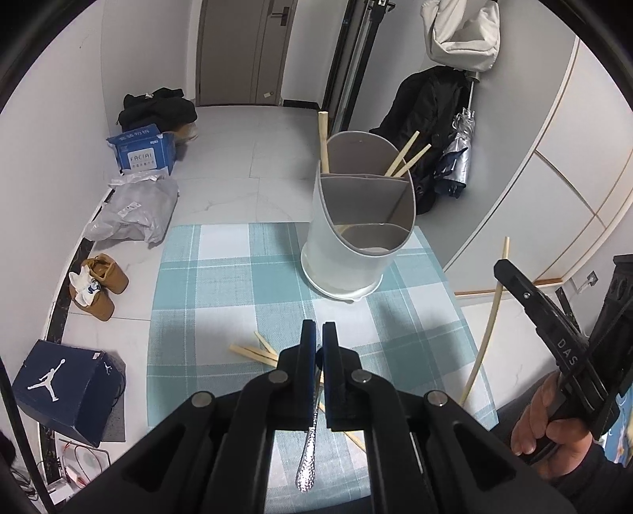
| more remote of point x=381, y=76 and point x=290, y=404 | Point x=381, y=76. |
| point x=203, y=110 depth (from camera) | 1759 mm. |
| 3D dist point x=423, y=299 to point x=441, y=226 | 360 mm. |
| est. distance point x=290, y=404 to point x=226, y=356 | 207 mm. |
